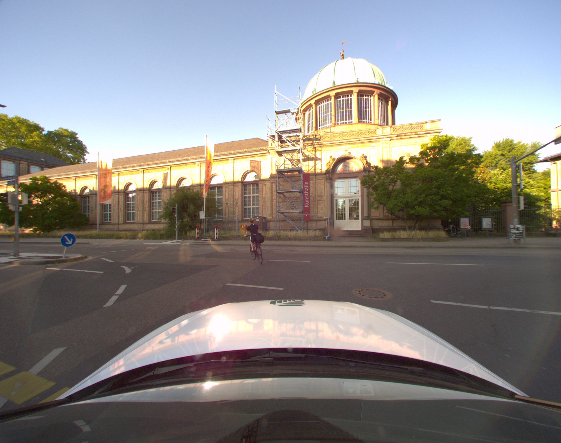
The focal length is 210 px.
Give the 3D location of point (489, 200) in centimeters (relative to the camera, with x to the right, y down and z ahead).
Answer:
(1959, -187, 2000)

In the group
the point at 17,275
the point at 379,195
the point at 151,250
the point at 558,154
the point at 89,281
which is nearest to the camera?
the point at 89,281

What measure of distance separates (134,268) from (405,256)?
1107 centimetres

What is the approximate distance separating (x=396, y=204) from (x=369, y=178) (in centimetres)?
286

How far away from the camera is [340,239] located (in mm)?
17591

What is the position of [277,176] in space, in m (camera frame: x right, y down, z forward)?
(-0.70, -4.42, 21.51)

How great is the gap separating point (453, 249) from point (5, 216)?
46545 mm

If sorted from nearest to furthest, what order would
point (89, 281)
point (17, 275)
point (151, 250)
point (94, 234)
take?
1. point (89, 281)
2. point (17, 275)
3. point (151, 250)
4. point (94, 234)

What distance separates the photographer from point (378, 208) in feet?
55.5

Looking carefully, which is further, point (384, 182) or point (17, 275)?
point (384, 182)

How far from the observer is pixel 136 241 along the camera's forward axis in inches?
799

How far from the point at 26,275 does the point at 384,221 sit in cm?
2228

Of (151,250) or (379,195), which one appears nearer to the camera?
(151,250)

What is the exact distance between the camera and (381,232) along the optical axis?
20.0 meters

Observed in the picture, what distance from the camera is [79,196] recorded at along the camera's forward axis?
1344 inches

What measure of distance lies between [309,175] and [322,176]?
354 centimetres

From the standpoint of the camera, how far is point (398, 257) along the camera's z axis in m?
9.18

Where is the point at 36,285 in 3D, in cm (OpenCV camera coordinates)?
(-626, 162, 531)

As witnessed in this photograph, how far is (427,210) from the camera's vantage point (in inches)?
599

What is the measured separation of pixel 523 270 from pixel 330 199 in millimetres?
15531

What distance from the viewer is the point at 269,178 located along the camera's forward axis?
24.0 meters

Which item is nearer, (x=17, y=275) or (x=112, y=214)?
(x=17, y=275)

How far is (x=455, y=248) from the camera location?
13187 millimetres
